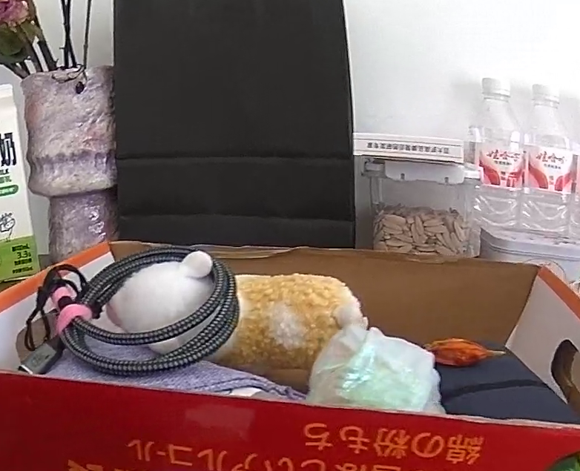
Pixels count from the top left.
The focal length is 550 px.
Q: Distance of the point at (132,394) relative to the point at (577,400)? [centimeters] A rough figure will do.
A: 23
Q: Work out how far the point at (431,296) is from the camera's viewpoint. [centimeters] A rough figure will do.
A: 38
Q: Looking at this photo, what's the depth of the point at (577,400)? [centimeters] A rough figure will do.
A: 26
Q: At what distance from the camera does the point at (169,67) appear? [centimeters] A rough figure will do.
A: 57
